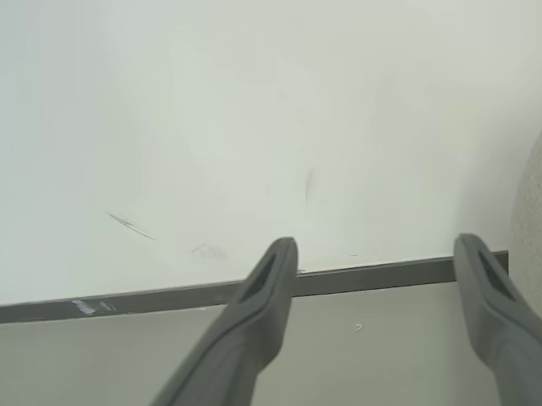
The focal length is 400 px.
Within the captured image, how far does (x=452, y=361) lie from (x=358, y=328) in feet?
0.405

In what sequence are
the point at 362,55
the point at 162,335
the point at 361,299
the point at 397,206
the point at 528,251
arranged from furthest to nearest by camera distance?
the point at 162,335 → the point at 361,299 → the point at 397,206 → the point at 362,55 → the point at 528,251

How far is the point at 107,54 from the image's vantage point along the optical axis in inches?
15.78

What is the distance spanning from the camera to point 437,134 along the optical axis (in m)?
0.359

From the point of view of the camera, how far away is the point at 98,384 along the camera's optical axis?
0.598 meters

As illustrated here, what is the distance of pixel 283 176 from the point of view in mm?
440

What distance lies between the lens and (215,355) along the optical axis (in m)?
0.075

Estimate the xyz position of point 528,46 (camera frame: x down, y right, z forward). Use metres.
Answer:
(-0.126, 0.203, 0.289)

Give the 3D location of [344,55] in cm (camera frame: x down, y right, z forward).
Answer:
(-12.4, 6.3, 33.8)

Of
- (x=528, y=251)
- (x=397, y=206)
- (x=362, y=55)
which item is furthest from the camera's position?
(x=397, y=206)

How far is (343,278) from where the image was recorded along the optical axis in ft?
1.708

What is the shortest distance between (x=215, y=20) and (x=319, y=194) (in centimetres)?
19.3

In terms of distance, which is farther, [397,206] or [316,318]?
[316,318]

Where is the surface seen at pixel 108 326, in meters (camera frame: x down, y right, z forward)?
(0.200, -0.254, 0.688)

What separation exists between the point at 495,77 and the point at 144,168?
1.216ft

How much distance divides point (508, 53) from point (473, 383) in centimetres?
32.0

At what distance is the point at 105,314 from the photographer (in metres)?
0.710

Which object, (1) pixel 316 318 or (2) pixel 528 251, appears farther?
(1) pixel 316 318

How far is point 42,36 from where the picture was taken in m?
0.407

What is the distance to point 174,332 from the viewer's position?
2.022 ft

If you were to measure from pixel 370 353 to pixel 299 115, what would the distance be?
284 millimetres

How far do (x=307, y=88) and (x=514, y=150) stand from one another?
20.3 cm

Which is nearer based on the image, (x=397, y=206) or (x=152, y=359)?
(x=397, y=206)
